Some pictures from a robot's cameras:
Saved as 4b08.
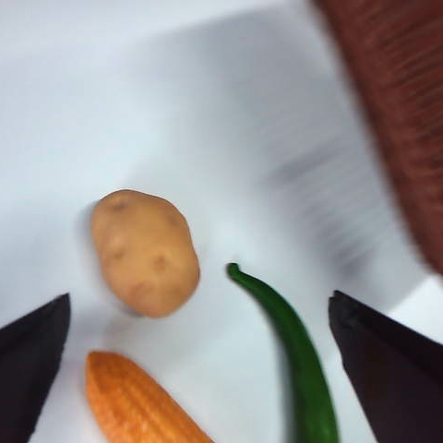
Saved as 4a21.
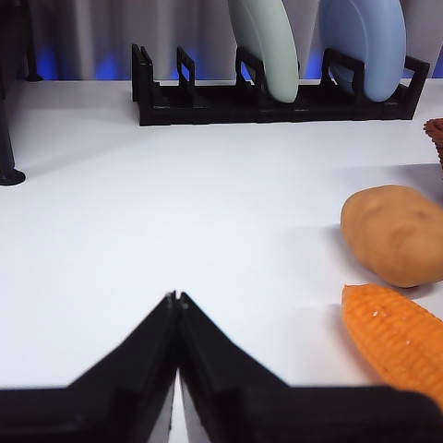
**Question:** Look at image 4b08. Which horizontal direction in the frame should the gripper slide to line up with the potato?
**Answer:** Left.

